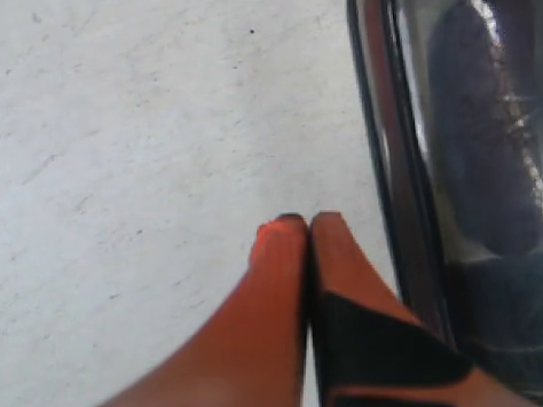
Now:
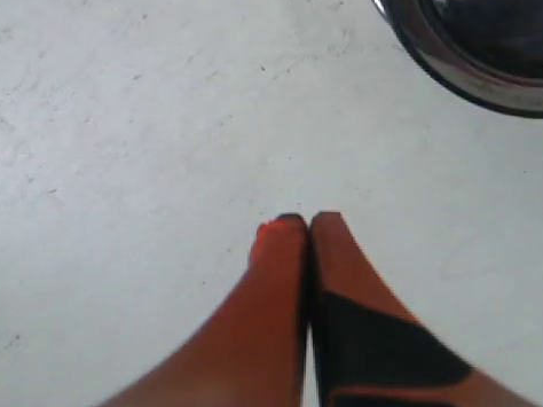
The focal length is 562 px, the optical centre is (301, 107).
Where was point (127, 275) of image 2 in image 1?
out of view
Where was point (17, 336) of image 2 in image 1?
out of view
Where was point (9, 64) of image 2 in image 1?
out of view
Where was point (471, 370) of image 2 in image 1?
on the gripper
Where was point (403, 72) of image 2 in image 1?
hidden
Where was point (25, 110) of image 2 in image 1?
out of view
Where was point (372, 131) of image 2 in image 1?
hidden
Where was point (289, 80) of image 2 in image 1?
hidden
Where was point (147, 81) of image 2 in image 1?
[126, 301]
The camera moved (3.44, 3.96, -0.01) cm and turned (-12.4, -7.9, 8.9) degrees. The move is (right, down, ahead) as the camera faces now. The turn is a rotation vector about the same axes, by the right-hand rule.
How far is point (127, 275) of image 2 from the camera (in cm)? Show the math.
Match in image 1: out of view, so can't triangulate
Depth by eye ≈ 23.4 cm
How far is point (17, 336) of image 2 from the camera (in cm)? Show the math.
Match in image 1: out of view, so can't triangulate
Depth by eye ≈ 24.2 cm
